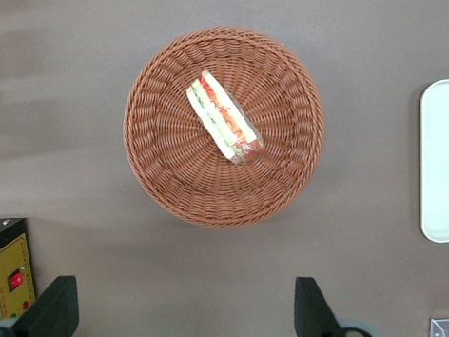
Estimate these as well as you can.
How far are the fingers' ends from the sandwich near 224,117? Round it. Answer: Around 35 cm.
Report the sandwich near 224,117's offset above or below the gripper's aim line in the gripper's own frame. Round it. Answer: 6 cm up.
